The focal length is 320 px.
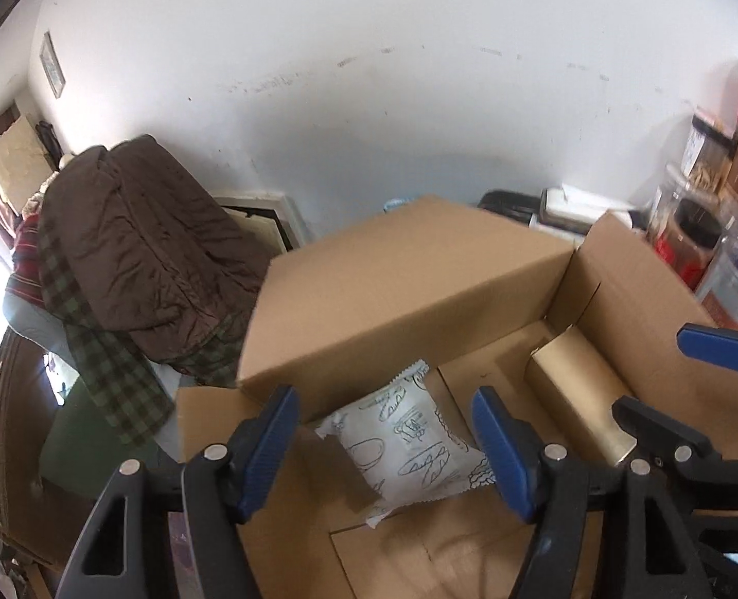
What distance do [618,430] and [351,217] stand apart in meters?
0.58

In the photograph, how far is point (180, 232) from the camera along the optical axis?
53.7 cm

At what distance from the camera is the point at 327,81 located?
40.0 cm

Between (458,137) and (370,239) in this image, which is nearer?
(370,239)

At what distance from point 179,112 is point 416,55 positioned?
24.14 inches

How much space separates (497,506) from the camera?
0.17 meters

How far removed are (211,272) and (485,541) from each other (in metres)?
0.63

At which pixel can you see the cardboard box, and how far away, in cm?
[400, 287], 20.0 cm

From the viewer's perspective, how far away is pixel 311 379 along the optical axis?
0.18 m

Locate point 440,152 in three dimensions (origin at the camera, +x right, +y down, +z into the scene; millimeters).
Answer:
(103, -216, 419)

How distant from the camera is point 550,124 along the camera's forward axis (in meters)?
0.30

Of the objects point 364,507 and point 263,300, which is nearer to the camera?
point 364,507

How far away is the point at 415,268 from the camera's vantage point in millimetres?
218

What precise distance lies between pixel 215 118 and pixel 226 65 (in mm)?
148

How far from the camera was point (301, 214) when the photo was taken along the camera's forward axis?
696 millimetres

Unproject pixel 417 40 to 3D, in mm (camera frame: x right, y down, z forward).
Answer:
(56, -328, 297)

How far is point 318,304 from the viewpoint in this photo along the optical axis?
0.22 meters

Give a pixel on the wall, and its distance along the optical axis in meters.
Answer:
(383, 87), 0.374 meters

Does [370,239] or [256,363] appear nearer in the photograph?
[256,363]
